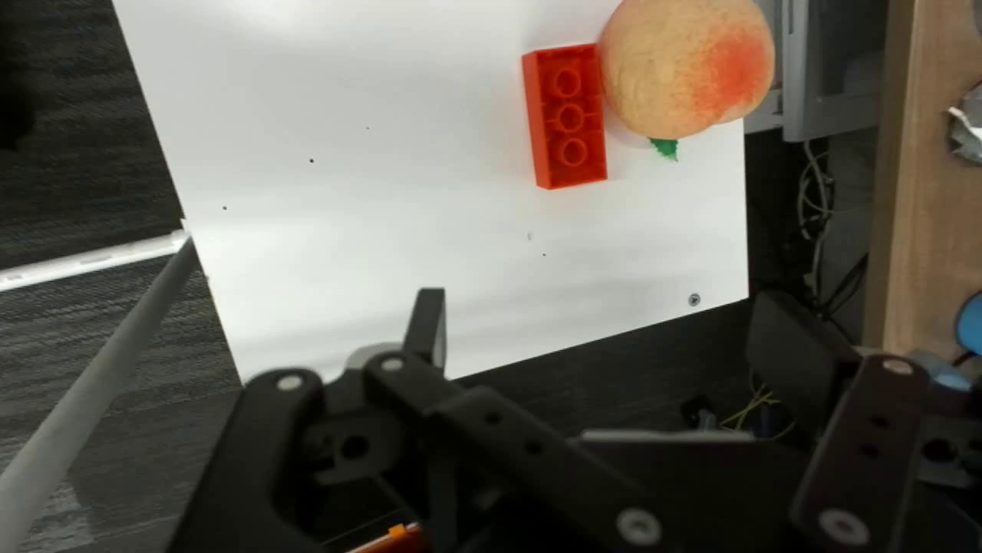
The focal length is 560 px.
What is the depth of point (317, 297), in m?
0.282
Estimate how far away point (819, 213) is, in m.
1.354
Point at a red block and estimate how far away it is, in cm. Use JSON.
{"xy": [569, 116], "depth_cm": 27.7}
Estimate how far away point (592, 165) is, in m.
0.284
